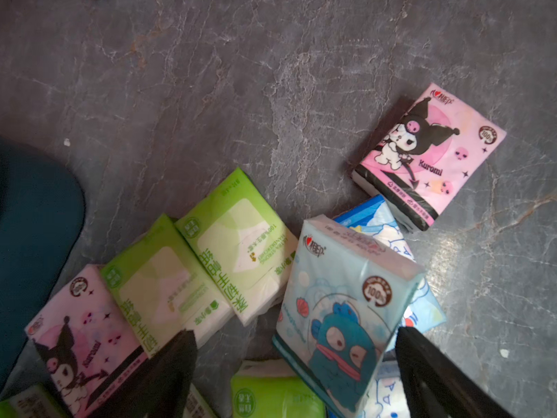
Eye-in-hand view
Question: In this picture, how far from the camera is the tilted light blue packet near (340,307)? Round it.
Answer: Maybe 10 centimeters.

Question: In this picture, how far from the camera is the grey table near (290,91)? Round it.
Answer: Maybe 18 centimeters.

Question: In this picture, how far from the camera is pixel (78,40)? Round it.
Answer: Maybe 22 centimeters.

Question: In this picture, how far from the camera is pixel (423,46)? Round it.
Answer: Maybe 17 centimeters.

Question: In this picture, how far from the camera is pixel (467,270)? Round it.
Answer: Maybe 14 centimeters.

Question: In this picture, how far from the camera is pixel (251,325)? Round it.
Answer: Maybe 16 centimeters.

